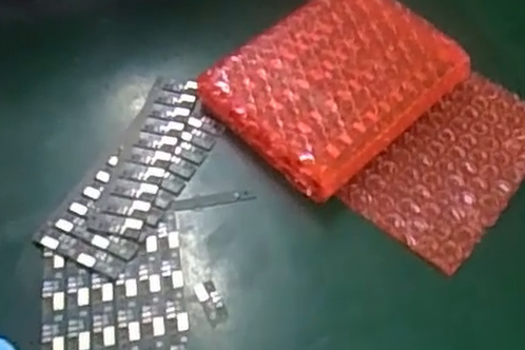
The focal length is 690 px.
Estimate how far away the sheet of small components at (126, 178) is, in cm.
33.9
